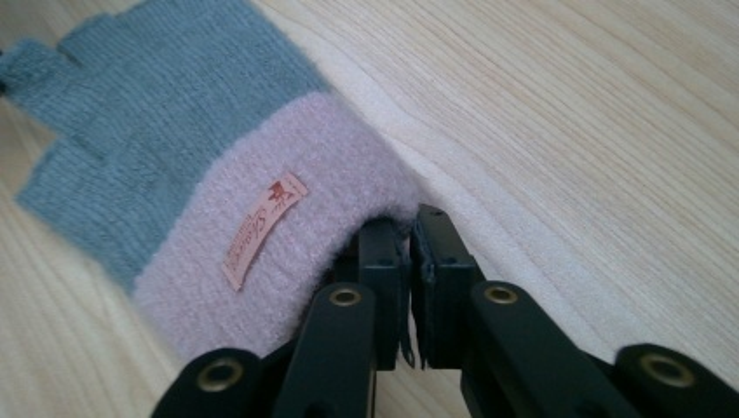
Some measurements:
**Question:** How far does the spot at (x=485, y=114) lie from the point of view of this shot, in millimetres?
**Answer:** 151

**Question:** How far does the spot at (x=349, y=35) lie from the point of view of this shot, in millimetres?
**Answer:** 165

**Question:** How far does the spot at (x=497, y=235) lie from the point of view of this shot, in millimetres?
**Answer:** 136

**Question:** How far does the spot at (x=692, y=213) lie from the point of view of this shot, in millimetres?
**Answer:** 137

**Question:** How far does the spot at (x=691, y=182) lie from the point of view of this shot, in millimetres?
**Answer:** 141

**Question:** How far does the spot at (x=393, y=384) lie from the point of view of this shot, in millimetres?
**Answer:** 122

